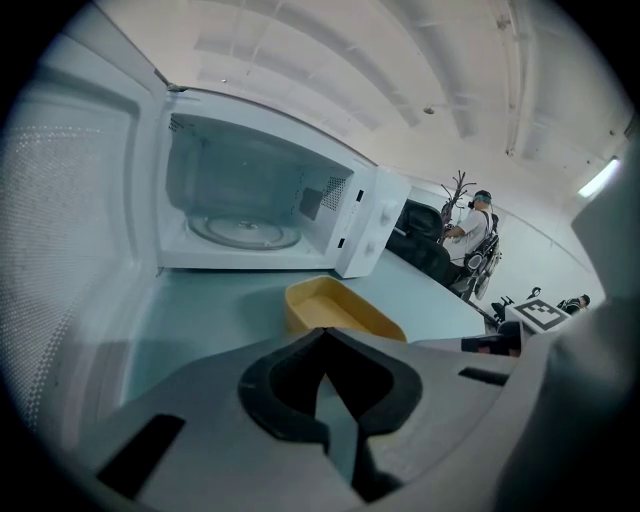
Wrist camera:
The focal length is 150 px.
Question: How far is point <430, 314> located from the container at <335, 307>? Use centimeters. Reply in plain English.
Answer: Point <430, 314> and the container at <335, 307> sit about 29.2 cm from each other.

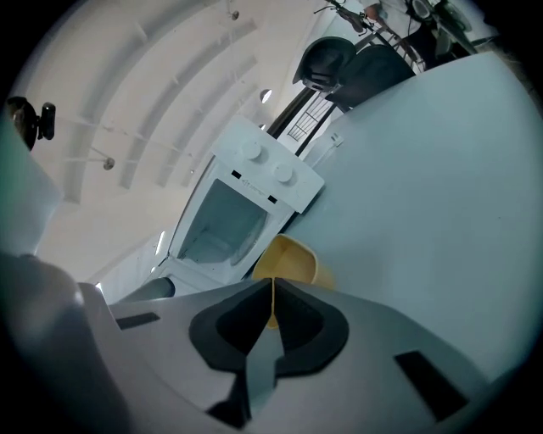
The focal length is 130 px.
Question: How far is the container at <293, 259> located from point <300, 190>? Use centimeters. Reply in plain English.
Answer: The container at <293, 259> and point <300, 190> sit about 14.9 cm from each other.

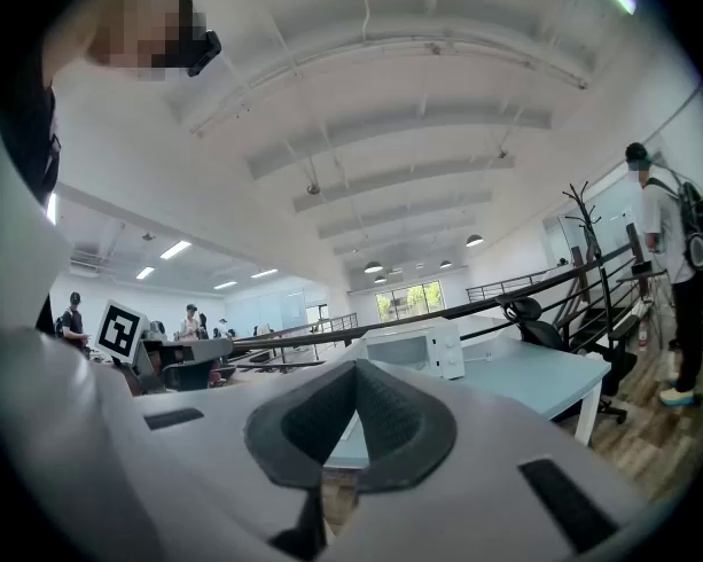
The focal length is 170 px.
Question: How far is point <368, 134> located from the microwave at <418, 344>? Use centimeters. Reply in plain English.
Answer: Point <368, 134> and the microwave at <418, 344> sit about 282.4 cm from each other.

